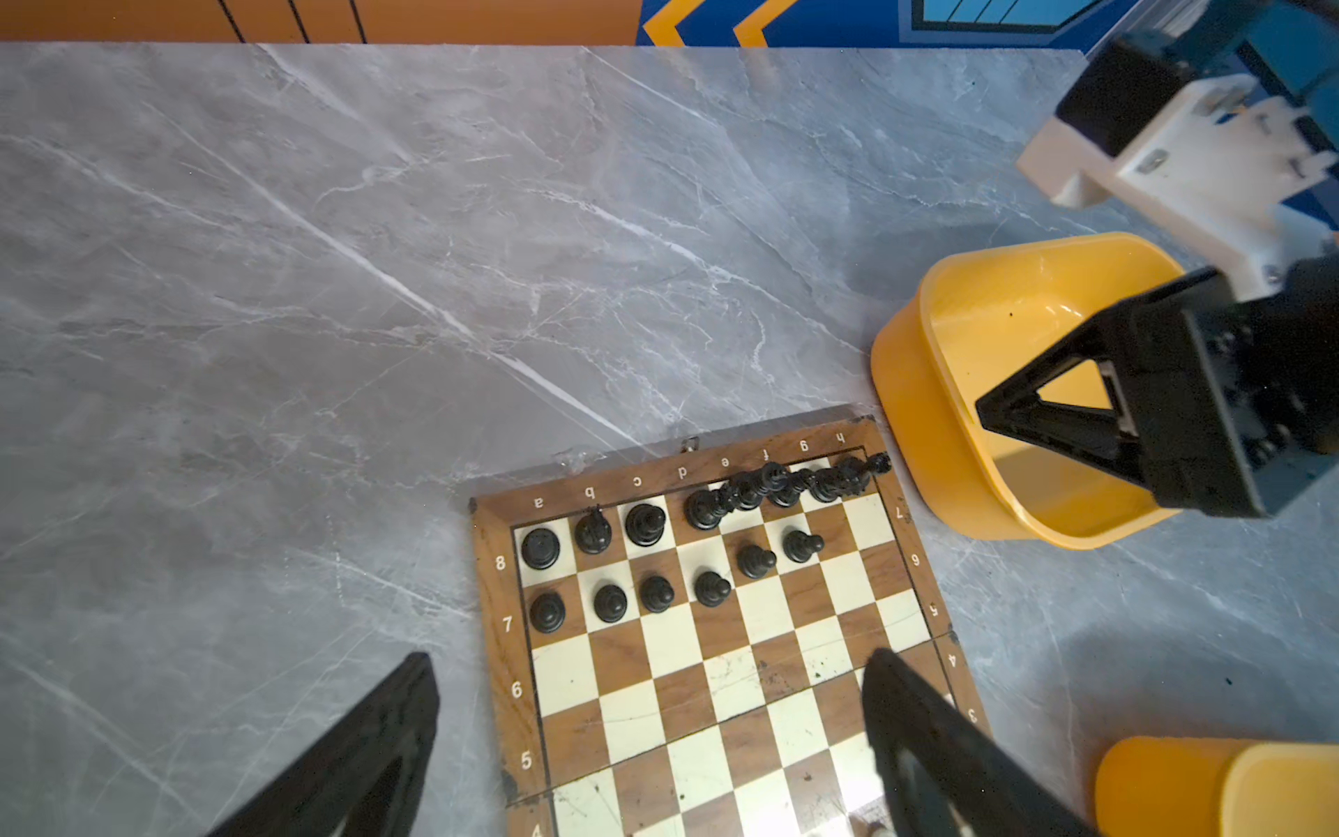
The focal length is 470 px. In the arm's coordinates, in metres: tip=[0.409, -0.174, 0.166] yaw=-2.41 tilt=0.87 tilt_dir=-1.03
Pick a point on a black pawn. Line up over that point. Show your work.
Black pawn: at (546, 608)
Where the gripper would land: (584, 643)
Offset right in the image ≈ -0.018 m
Offset up in the image ≈ 0.014 m
Image right, in the arm's axes = (cos(yaw), sin(yaw)) = (cos(-2.41), sin(-2.41)) = (-0.744, -0.668)
Image up, in the arm's axes = (-sin(yaw), cos(yaw)) = (0.668, -0.744)
Move = offset right × image right + offset up × image up = -0.018 × (-0.744, -0.668) + 0.014 × (0.668, -0.744) = (0.023, 0.002) m
Target = tip + move = (0.409, -0.174) + (0.023, 0.002) = (0.432, -0.172) m
Distance to move = √(0.023² + 0.002²) = 0.023 m
Lined up before the move (within 0.02 m)? 0.023 ≥ 0.02, so no
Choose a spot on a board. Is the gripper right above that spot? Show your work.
Board: at (681, 722)
Where the gripper would land: (584, 643)
Offset right in the image ≈ 0.046 m
Offset up in the image ≈ -0.032 m
Image right, in the arm's axes = (cos(yaw), sin(yaw)) = (cos(-2.41), sin(-2.41)) = (-0.744, -0.668)
Image up, in the arm's axes = (-sin(yaw), cos(yaw)) = (0.668, -0.744)
Move = offset right × image right + offset up × image up = 0.046 × (-0.744, -0.668) + (-0.032) × (0.668, -0.744) = (-0.056, -0.007) m
Target = tip + move = (0.409, -0.174) + (-0.056, -0.007) = (0.353, -0.181) m
Distance to move = √((-0.056)² + (-0.007)²) = 0.056 m
Lined up (within 0.02 m)? 0.056 ≥ 0.02, so no
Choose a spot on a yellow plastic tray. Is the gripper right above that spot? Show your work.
Yellow plastic tray: at (997, 303)
Where the gripper would land: (584, 643)
Offset right in the image ≈ 0.302 m
Offset up in the image ≈ 0.212 m
Image right, in the arm's axes = (cos(yaw), sin(yaw)) = (cos(-2.41), sin(-2.41)) = (-0.744, -0.668)
Image up, in the arm's axes = (-sin(yaw), cos(yaw)) = (0.668, -0.744)
Move = offset right × image right + offset up × image up = 0.302 × (-0.744, -0.668) + 0.212 × (0.668, -0.744) = (-0.083, -0.359) m
Target = tip + move = (0.409, -0.174) + (-0.083, -0.359) = (0.326, -0.533) m
Distance to move = √((-0.083)² + (-0.359)²) = 0.368 m
Lined up (within 0.02 m)? 0.368 ≥ 0.02, so no
